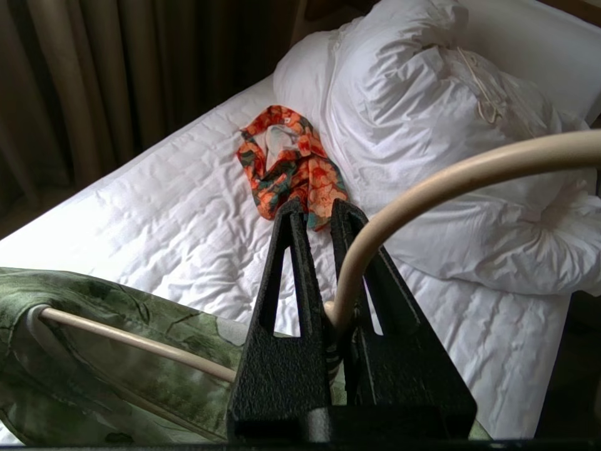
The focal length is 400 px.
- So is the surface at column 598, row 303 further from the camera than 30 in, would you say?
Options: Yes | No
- Yes
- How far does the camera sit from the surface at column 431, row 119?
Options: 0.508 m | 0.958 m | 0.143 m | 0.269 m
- 0.958 m
